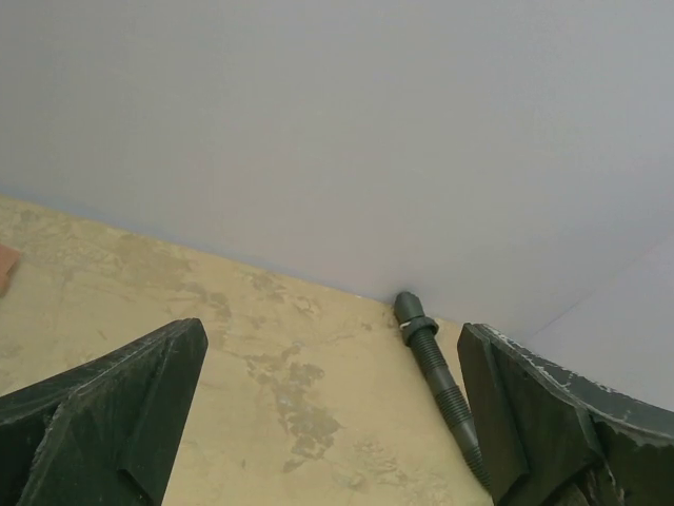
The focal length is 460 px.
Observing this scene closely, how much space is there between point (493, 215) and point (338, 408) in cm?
40.8

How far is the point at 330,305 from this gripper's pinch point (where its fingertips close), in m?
0.679

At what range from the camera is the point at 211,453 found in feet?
1.810

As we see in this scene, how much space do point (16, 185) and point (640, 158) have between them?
36.82 inches

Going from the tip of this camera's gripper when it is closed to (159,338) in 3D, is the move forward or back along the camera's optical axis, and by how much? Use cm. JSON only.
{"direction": "back", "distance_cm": 2.7}

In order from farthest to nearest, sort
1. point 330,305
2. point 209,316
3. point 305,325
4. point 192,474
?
1. point 330,305
2. point 305,325
3. point 209,316
4. point 192,474

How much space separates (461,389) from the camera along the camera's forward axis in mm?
840

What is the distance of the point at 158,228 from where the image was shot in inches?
28.06

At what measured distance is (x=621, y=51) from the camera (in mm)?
581

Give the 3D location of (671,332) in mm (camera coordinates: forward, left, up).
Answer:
(786, -601, -143)

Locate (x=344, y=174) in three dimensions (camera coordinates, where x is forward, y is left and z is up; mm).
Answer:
(679, -13, 117)

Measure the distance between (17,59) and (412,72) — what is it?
1.514 feet

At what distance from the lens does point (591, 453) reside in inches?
2.63

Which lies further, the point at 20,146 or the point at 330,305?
the point at 330,305

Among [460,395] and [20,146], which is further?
[460,395]

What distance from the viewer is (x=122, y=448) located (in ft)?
0.318

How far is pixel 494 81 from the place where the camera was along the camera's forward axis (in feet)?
1.955

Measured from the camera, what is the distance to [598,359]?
2.927ft

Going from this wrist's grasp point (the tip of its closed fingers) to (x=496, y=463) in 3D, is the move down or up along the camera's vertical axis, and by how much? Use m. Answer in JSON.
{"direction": "down", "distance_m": 0.027}

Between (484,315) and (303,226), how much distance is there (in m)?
0.476

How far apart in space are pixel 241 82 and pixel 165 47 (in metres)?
0.092

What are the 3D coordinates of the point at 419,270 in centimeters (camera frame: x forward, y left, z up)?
(85.0, -15.6, -3.3)

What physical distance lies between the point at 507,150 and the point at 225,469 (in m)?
0.584

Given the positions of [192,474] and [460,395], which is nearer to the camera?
[192,474]

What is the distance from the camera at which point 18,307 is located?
0.553m

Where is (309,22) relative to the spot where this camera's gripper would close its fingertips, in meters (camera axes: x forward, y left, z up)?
(0.374, 0.030, 0.289)

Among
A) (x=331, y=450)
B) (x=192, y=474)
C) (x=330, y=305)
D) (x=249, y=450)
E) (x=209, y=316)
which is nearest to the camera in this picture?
(x=192, y=474)
